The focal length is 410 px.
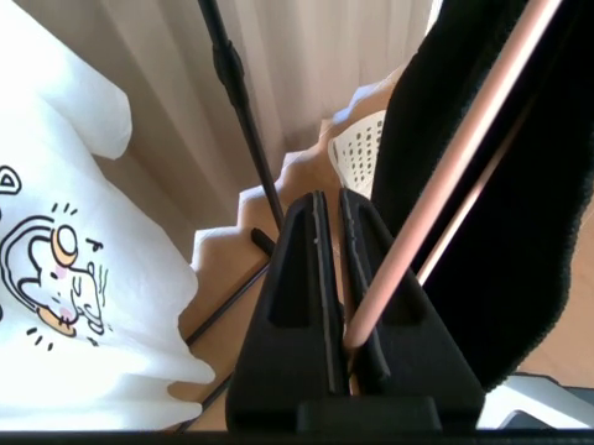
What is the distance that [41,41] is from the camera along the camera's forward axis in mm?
455

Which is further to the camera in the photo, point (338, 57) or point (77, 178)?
point (338, 57)

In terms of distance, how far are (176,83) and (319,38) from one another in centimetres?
37.3

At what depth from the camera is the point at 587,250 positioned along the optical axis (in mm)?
1182

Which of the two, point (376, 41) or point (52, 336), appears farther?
point (376, 41)

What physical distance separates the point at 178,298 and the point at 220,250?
0.444 meters

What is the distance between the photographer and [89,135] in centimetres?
55.9

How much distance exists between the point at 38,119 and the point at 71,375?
298 mm

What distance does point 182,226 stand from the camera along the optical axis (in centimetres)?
114.7

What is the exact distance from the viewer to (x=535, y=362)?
3.440ft

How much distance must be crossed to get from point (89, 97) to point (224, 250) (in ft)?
2.563

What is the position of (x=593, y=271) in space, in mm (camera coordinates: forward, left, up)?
(1151, -854, -141)

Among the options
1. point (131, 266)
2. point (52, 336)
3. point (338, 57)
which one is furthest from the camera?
point (338, 57)

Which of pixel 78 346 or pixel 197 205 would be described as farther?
pixel 197 205

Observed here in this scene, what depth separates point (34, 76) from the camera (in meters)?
0.462

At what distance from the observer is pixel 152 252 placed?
72.4cm

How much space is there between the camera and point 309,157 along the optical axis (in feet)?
4.319

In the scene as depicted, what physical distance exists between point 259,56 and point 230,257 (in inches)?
24.19

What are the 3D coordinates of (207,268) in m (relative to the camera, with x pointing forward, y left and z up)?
(1.247, 0.273, -0.141)

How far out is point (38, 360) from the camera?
41.3cm

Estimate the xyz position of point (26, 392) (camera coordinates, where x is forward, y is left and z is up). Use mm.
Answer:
(401, 268, -169)

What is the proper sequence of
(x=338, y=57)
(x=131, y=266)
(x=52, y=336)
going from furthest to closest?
(x=338, y=57), (x=131, y=266), (x=52, y=336)

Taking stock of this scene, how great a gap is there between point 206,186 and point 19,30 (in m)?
0.666
